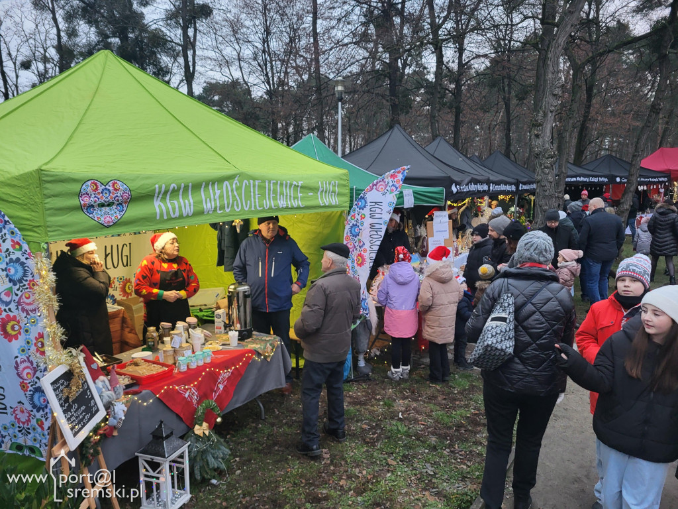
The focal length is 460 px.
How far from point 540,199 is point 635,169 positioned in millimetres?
6001

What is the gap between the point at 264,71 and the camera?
2081cm

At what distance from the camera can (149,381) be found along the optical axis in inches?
128

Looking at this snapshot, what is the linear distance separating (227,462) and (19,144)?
2.69m

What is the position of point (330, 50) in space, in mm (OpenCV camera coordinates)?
(-295, -6714, 15008)

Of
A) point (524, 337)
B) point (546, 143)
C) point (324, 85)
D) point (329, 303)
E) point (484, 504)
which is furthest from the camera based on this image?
point (324, 85)

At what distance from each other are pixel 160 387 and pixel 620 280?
10.2ft

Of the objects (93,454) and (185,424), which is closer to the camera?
(93,454)

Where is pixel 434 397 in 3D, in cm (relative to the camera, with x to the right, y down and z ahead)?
(103, 155, 493)

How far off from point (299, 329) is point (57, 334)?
64.2 inches

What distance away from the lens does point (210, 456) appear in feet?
11.2

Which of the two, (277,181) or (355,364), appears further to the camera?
(355,364)

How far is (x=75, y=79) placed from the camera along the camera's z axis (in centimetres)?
380

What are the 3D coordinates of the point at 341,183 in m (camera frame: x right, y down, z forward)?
(0.03, -0.77, 4.96)

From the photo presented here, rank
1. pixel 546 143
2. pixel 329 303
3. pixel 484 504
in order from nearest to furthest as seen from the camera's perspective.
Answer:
pixel 484 504 < pixel 329 303 < pixel 546 143

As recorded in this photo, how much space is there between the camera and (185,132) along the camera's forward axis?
3895 millimetres

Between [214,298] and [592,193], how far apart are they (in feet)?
69.1

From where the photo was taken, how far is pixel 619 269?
2779 millimetres

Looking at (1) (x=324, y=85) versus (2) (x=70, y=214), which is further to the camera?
(1) (x=324, y=85)

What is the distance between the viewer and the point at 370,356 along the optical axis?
20.1 ft

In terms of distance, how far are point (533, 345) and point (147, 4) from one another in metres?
23.1

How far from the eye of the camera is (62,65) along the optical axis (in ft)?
64.4

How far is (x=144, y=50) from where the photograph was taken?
19.7m
